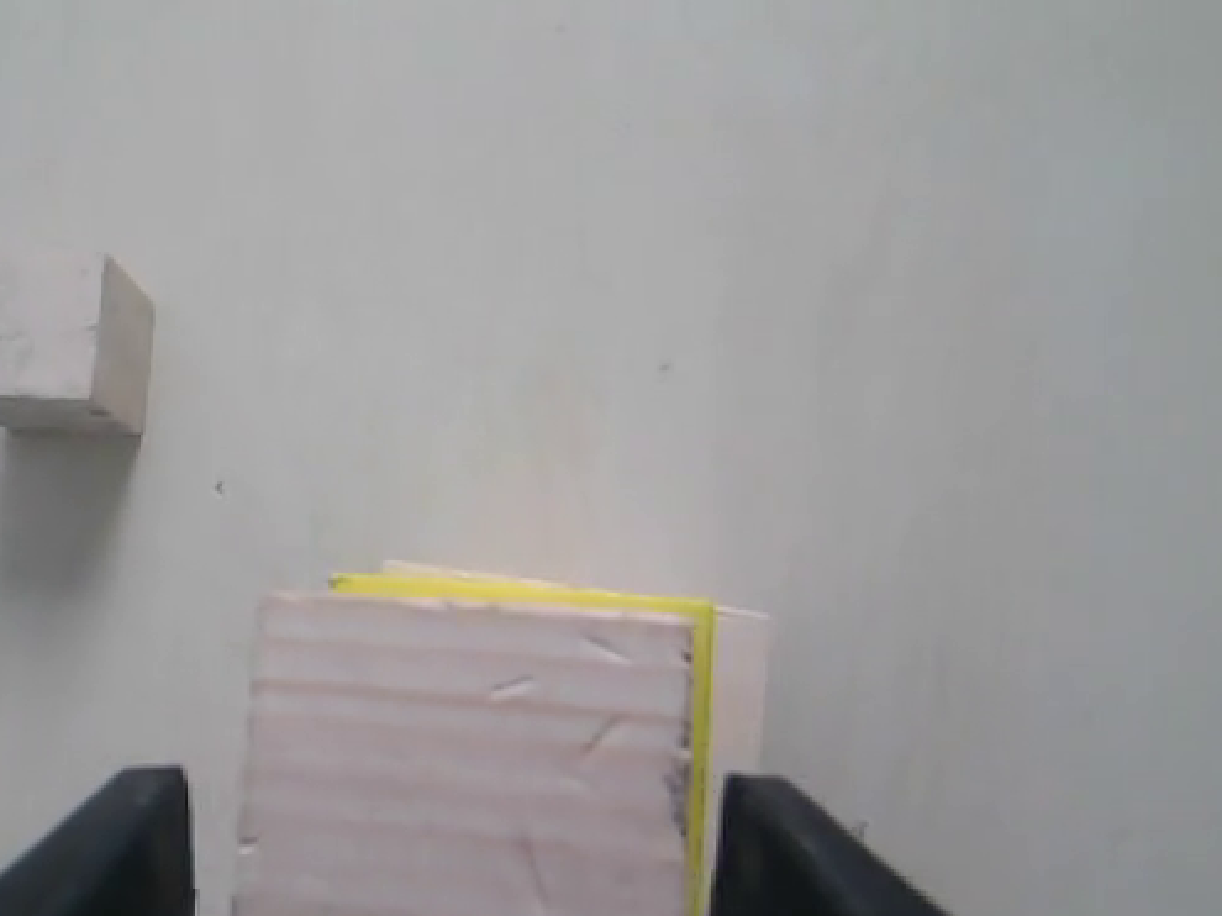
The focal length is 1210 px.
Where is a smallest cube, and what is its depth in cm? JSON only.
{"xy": [53, 327], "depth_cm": 30.5}
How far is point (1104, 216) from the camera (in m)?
0.329
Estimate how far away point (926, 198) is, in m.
0.334
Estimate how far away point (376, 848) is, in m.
0.136
